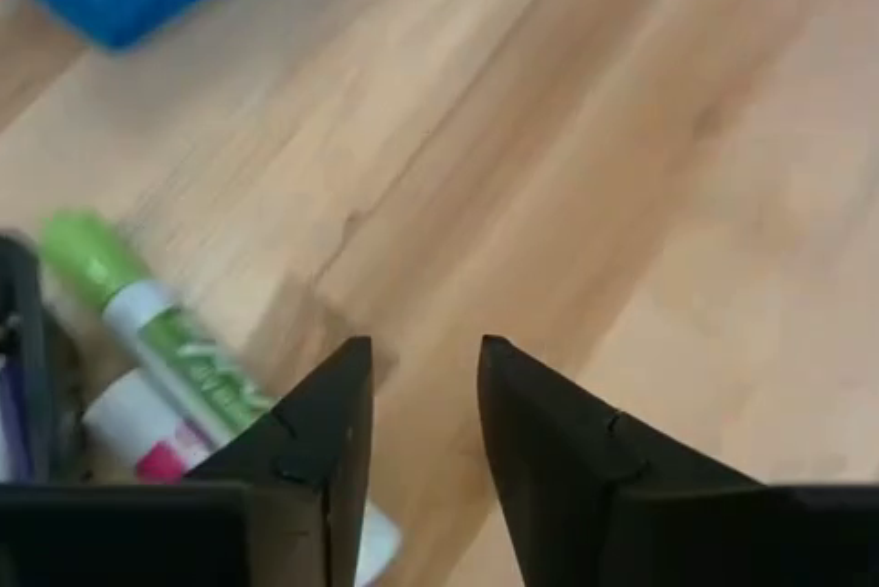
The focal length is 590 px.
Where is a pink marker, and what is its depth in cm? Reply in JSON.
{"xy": [137, 425], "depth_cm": 15.2}
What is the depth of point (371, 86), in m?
0.184
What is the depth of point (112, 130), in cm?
17.4
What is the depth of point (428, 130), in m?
0.183
